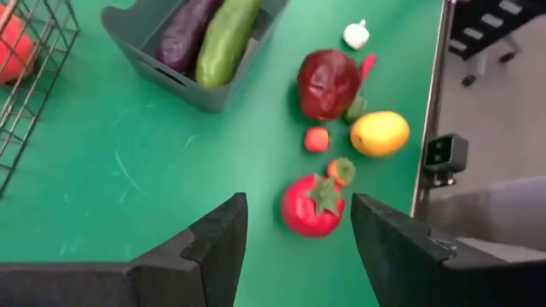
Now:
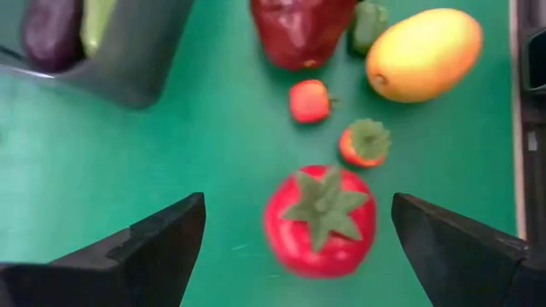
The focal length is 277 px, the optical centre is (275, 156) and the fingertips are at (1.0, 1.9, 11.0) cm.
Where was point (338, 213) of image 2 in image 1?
[329, 200]
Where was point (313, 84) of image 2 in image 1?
[323, 131]
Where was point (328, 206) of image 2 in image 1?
[326, 195]
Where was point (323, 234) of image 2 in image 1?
[321, 209]
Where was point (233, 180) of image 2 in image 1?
[258, 174]
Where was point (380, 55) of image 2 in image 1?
[361, 126]
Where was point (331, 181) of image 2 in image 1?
[329, 183]
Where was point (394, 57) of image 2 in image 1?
[368, 130]
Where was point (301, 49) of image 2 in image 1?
[324, 111]
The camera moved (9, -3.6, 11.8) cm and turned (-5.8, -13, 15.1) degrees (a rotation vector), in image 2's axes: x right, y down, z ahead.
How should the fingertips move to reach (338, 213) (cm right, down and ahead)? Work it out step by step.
In image 1: (329, 200)
Lens distortion: small
Without the rotation = (329, 200) rotated by (5.8, 13, -15.1) degrees = (404, 149)
Parallax in x = 404 − 338 = 66 px
Pixels from centre = 404 − 275 = 129 px
Depth = (focal length × move right − pixels from centre × move ahead) ÷ parallax = (277 × 9 − 129 × 11.8) ÷ 66 = (2493 − 1522.2) ÷ 66 = 970.8 ÷ 66 = 14.7 cm
Right of the camera = (x − centre x) × depth ÷ focal length = (338 − 275) × 14.7 ÷ 277 = 3.3 cm
Down from the camera = (y − centre y) × depth ÷ focal length = (213 − 156) × 14.7 ÷ 277 = 3.0 cm
Offset = (right, down, depth) − fingertips = (3.3, 3.0, 14.7) − (1.0, 1.9, 11.0) = (2.3, 1.1, 3.7) cm
Would the fingertips close on that exact spot? no
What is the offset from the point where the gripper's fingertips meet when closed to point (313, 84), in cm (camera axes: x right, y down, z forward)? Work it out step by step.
In image 1: (323, 131)
Lens distortion: small
Without the rotation = (323, 131) rotated by (5.8, 13, -15.1) degrees = (379, 79)
Parallax in x = 379 − 313 = 66 px
Pixels from centre = 379 − 275 = 104 px
Depth = (focal length × move right − pixels from centre × move ahead) ÷ parallax = (277 × 9 − 104 × 11.8) ÷ 66 = (2493 − 1227.2) ÷ 66 = 1265.8 ÷ 66 = 19.2 cm
Right of the camera = (x − centre x) × depth ÷ focal length = (313 − 275) × 19.2 ÷ 277 = 2.6 cm
Down from the camera = (y − centre y) × depth ÷ focal length = (84 − 156) × 19.2 ÷ 277 = -5.0 cm
Offset = (right, down, depth) − fingertips = (2.6, -5.0, 19.2) − (1.0, 1.9, 11.0) = (1.6, -6.9, 8.2) cm
Would the fingertips close on that exact spot? no
